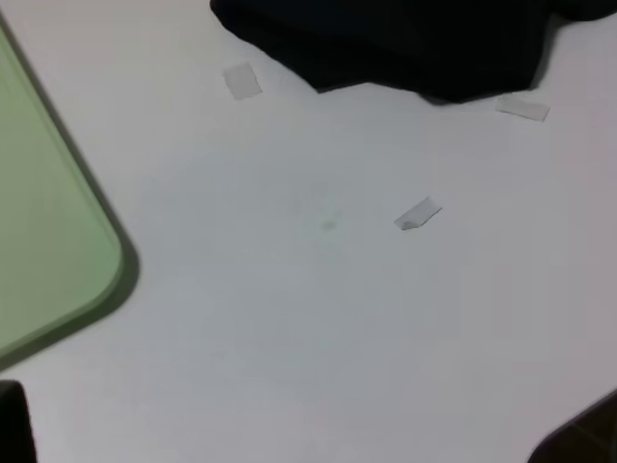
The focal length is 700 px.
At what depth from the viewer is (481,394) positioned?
14.03 inches

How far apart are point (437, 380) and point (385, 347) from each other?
0.102 ft

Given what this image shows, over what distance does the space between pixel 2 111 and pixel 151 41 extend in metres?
0.11

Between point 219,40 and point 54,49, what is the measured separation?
116 millimetres

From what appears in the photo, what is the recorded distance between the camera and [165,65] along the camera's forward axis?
48.5 cm

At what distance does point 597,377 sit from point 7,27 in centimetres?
45.0

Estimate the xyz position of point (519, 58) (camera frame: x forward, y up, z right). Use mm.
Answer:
(458, 109, 134)

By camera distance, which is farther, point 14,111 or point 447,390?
point 14,111

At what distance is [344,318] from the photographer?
0.38 metres

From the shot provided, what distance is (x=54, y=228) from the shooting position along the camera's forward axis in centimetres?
41.4

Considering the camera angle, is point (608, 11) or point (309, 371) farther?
point (608, 11)

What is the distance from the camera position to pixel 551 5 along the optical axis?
0.48m

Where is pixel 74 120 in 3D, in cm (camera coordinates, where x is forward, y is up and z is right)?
(46.1, 7.2, -15.3)

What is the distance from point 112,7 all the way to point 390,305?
0.31 m

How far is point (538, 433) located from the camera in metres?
0.35

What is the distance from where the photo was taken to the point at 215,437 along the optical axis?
34.9 cm

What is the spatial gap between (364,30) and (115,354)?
0.840 feet

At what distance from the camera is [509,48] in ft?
1.50

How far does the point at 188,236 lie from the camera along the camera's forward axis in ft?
1.35

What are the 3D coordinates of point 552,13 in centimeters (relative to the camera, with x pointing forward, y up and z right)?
(49.2, 14.8, 16.6)

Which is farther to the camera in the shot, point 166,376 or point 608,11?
point 608,11
